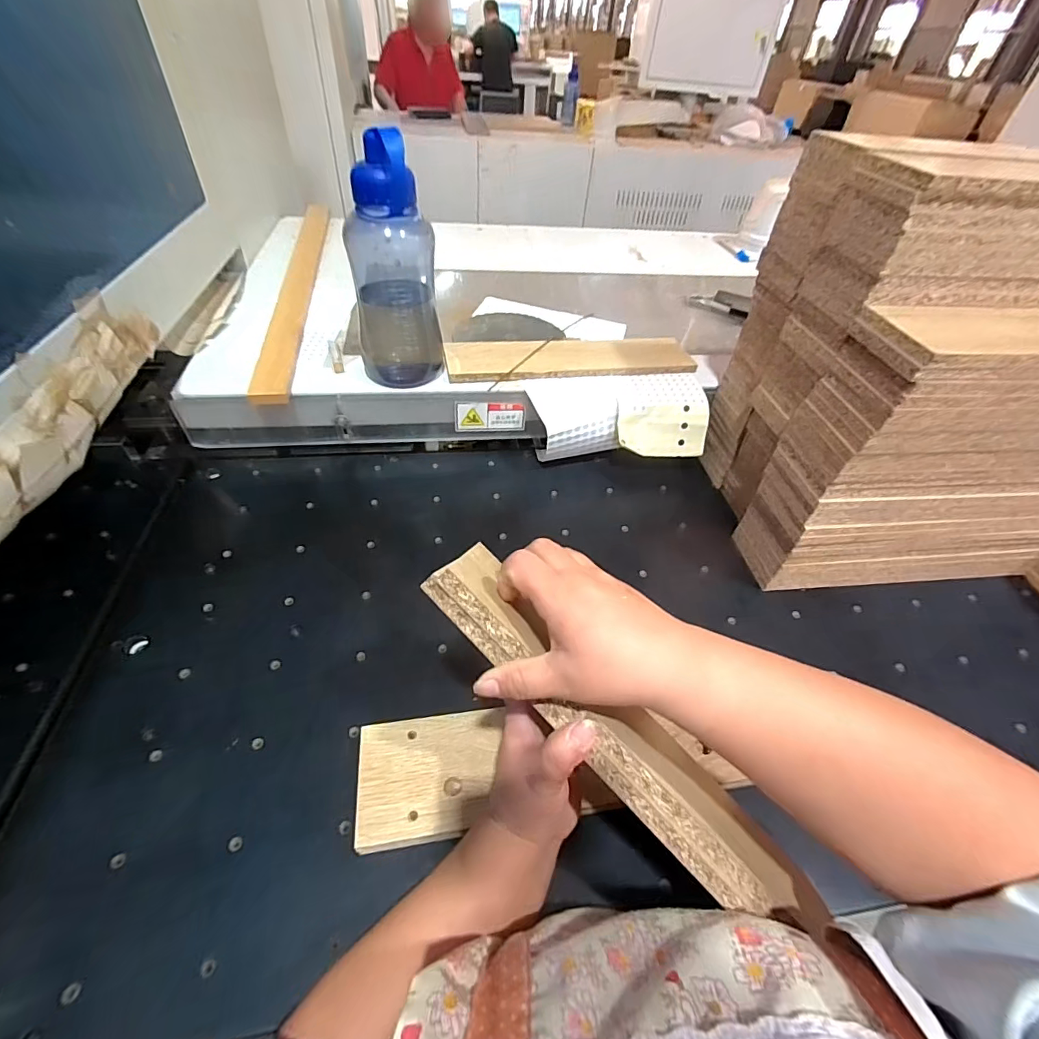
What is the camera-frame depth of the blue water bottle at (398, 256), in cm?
57.7
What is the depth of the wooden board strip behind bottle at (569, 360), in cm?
72.4
